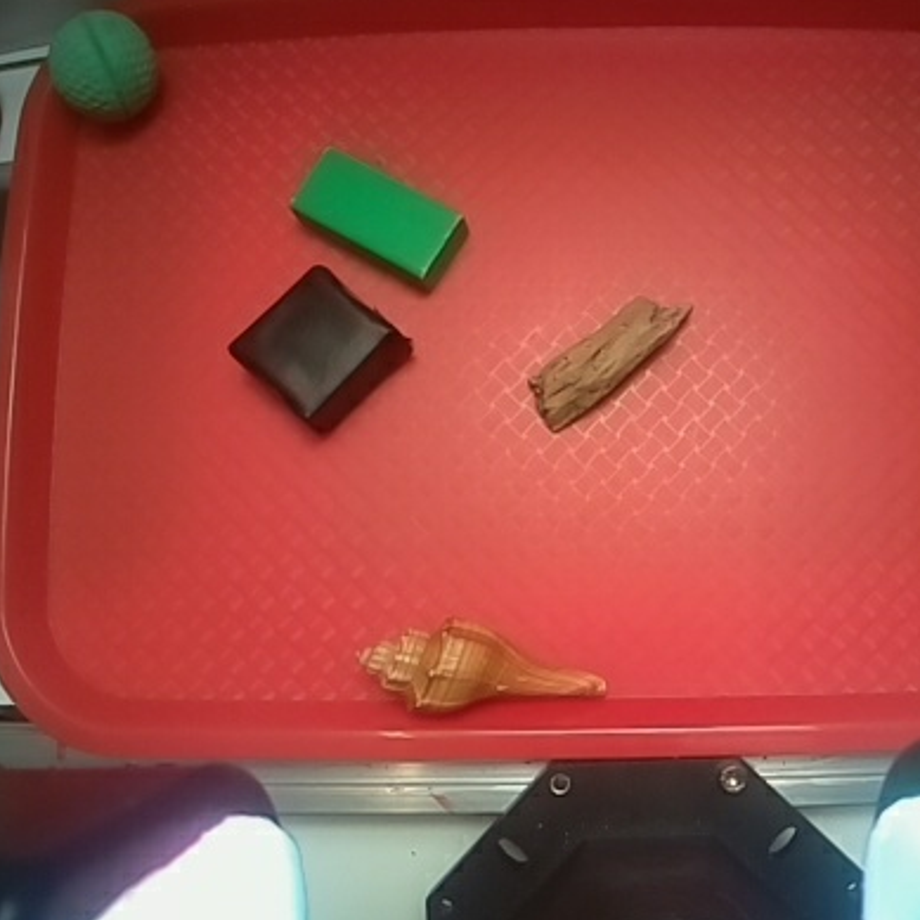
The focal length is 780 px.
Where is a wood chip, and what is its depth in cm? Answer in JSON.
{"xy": [608, 365], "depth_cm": 30.0}
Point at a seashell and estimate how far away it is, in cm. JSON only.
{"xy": [474, 665], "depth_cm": 27.5}
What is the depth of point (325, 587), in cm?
30.2
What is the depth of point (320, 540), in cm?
30.4
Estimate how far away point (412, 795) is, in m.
0.299
